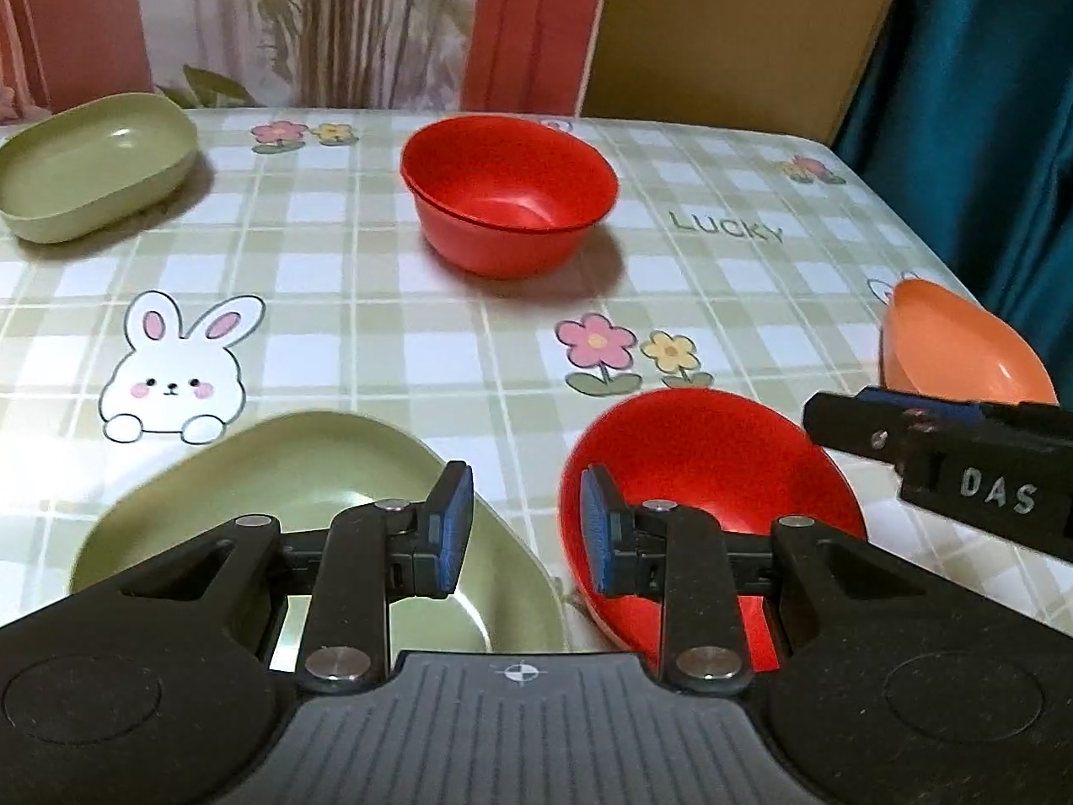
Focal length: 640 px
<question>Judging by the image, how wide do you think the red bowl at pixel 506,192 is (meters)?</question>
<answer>0.102</answer>
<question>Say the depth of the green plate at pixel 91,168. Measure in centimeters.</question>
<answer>34.3</answer>
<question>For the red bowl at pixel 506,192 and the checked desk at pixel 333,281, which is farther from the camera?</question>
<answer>red bowl</answer>
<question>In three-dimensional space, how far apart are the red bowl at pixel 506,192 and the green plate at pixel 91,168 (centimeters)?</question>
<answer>27.7</answer>
